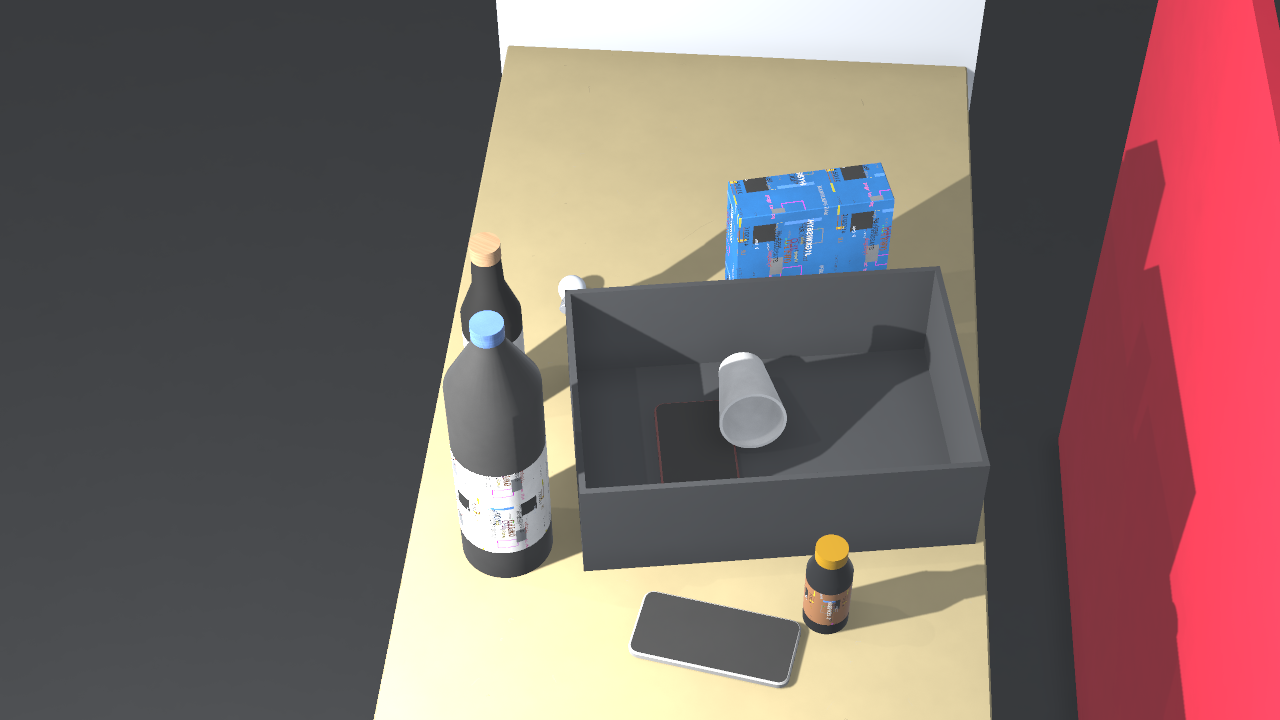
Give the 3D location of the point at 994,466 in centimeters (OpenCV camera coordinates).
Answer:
(51.5, 15.5, 291.3)

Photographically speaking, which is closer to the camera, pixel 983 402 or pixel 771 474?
pixel 771 474

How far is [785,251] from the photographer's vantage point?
2.001m

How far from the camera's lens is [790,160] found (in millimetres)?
2311

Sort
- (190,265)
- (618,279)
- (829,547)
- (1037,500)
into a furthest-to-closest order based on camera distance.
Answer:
1. (190,265)
2. (1037,500)
3. (618,279)
4. (829,547)

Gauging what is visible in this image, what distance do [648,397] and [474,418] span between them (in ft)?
1.161

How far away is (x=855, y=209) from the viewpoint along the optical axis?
197.4 cm

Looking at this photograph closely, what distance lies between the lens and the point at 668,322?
6.721 feet

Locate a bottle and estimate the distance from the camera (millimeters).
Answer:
(828, 586), 1819 millimeters

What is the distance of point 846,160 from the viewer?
7.579ft

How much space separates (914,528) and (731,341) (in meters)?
0.294

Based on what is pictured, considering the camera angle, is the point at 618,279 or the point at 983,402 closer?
the point at 618,279

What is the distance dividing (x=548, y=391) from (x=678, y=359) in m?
0.140

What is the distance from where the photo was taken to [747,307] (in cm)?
204.1

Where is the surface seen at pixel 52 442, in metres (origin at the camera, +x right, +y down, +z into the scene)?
(-0.867, 0.122, 2.960)

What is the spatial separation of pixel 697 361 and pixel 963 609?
0.396 metres

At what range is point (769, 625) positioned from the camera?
187.2 centimetres

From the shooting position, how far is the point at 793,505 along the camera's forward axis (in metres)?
1.875
